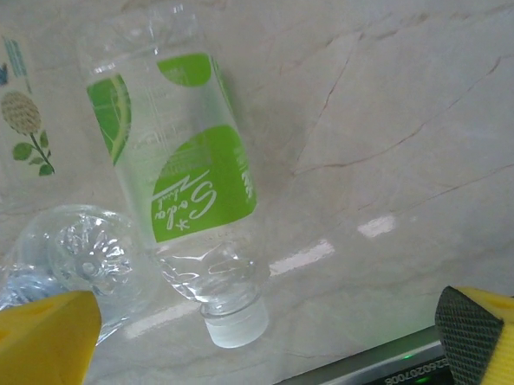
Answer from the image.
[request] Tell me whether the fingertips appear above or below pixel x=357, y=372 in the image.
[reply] In the image, the fingertips are above pixel x=357, y=372.
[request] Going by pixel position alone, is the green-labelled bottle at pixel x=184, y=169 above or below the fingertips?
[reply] In the picture, the green-labelled bottle at pixel x=184, y=169 is above the fingertips.
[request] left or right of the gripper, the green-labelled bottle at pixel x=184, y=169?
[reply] I'm going with left.
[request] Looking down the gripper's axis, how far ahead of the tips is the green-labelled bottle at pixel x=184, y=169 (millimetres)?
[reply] About 57 mm along the axis.
